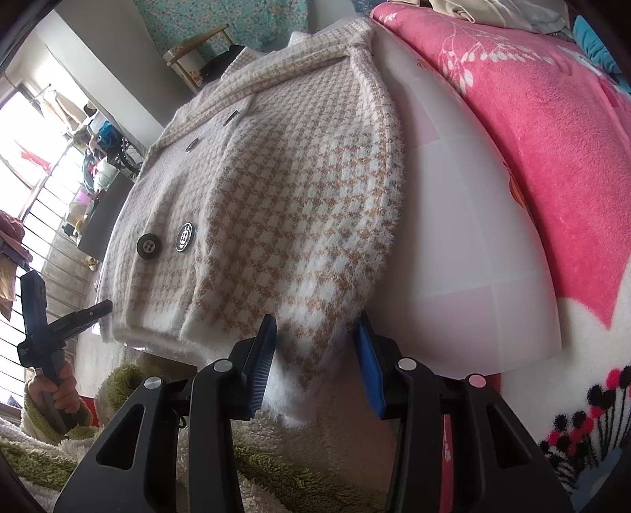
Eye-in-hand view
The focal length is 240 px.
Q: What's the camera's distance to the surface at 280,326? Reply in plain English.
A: The distance from the camera to the surface at 280,326 is 124 millimetres.
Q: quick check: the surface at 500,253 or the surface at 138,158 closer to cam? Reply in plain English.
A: In this photo, of the surface at 500,253 and the surface at 138,158, the one closer to the camera is the surface at 500,253.
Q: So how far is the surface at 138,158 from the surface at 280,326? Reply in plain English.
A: The distance of the surface at 138,158 from the surface at 280,326 is about 2247 millimetres.
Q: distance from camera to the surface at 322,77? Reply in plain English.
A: Looking through the camera, the surface at 322,77 is about 247 millimetres away.
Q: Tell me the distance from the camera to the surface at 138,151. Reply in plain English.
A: From the lens, the surface at 138,151 is about 1476 millimetres away.
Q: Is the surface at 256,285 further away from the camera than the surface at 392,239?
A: Yes.
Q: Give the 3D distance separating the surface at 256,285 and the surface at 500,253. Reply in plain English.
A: A string stretched from the surface at 256,285 to the surface at 500,253 would measure 139 millimetres.
